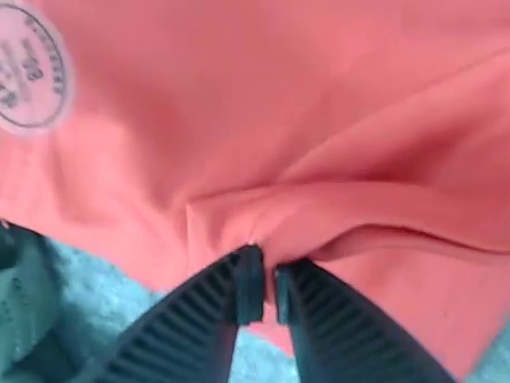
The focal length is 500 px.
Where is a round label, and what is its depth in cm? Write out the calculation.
Location: (18, 61)
Opposite edges: (20, 1), (20, 133)
Span in pixels = 133 - 1 = 132 px
Actual span ≈ 3.4 cm
Depth = focal length × actual span / span in pixels = 500 × 3.4 / 132 = 12.9 cm
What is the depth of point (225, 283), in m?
0.112
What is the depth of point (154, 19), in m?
0.140
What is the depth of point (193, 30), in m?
0.142
